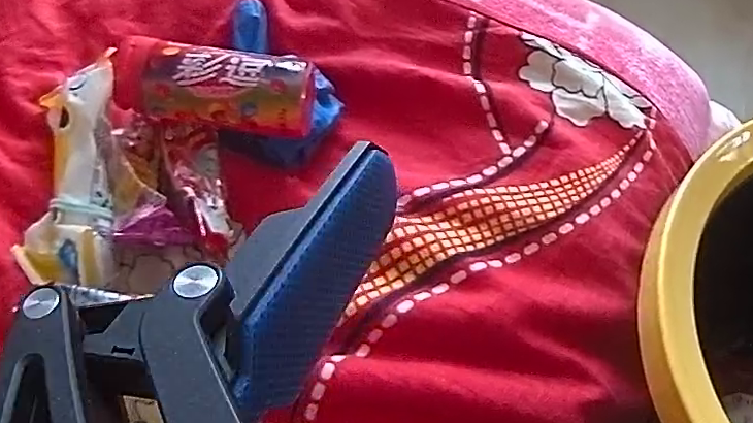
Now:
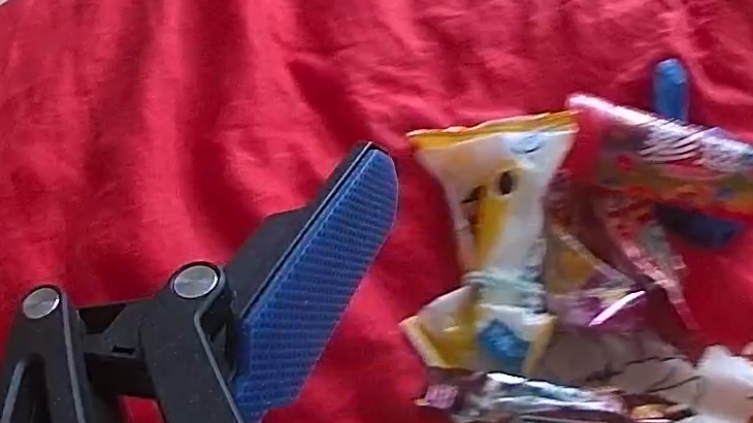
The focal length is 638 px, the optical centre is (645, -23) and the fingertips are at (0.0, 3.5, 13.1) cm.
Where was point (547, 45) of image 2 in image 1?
[162, 7]
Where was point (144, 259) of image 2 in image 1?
out of view
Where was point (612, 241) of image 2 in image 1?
[165, 165]
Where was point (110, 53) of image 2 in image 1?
out of view
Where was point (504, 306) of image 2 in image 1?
[73, 226]
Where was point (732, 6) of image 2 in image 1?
out of view
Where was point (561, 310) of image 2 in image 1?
[112, 227]
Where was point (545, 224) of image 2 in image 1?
[103, 153]
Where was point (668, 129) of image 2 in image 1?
[202, 54]
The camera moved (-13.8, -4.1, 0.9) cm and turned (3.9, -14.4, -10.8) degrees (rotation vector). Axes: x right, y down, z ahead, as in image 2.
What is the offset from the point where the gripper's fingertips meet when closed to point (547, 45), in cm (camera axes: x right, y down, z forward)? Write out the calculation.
In image 1: (162, 7)
Lens distortion: too large to triangulate
Depth ~ 32.2 cm
Right of the camera = (x - centre x) * depth / focal length = (547 - 645) * 32.2 / 638 = -4.9 cm
Down from the camera = (y - centre y) * depth / focal length = (45 - (-23)) * 32.2 / 638 = 3.4 cm
From the fingertips = (right, down, depth) - fingertips = (-4.9, 3.4, 32.2) - (0.0, 3.5, 13.1) = (-4.9, -0.1, 19.1) cm
Between the fingers? no
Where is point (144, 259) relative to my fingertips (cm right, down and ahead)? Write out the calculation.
In image 1: out of view, so can't triangulate
Depth ~ 14.6 cm
Right of the camera ~ -16.6 cm
Down from the camera ~ 9.4 cm
From the fingertips = (right, down, depth) - fingertips = (-16.6, 9.4, 14.6) - (0.0, 3.5, 13.1) = (-16.6, 5.9, 1.5) cm
Between the fingers? no
